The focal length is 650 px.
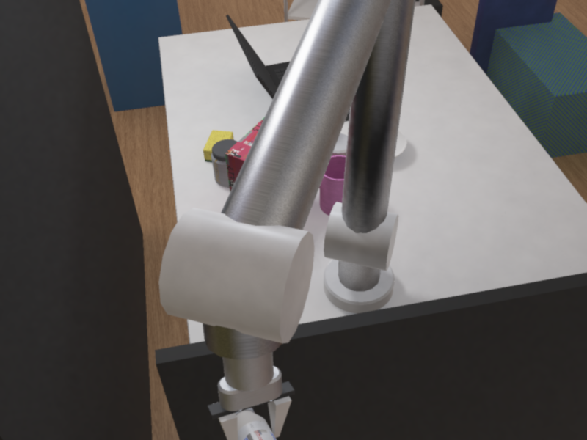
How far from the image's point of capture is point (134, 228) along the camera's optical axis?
2.43 m

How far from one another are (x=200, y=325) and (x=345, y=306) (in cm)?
28.7

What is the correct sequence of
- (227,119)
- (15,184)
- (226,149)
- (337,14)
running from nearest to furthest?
(337,14) < (15,184) < (226,149) < (227,119)

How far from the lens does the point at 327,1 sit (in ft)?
2.48

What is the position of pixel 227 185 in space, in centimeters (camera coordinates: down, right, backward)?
(-8.3, -15.9, -154.1)

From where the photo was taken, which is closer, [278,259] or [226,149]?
[278,259]

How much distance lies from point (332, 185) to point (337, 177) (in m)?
0.09

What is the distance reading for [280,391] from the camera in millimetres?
682

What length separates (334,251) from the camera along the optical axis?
1.19 meters

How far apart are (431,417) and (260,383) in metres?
0.43

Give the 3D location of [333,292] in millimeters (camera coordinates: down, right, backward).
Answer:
(144, 79, -1268)

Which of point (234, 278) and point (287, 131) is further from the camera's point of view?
point (287, 131)

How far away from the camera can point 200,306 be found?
590mm

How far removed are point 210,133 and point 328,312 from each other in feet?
2.02

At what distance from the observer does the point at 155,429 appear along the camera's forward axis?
2052 millimetres

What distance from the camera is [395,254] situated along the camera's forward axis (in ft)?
4.54

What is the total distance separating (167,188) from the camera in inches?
113.67

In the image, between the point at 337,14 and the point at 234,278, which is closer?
the point at 234,278

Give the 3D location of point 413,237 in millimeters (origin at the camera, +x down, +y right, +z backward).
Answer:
(39, 263, -1417)

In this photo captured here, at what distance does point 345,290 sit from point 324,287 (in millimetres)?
47

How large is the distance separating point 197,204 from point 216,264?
0.95m

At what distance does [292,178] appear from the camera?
25.03 inches

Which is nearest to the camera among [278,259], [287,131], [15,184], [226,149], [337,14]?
[278,259]
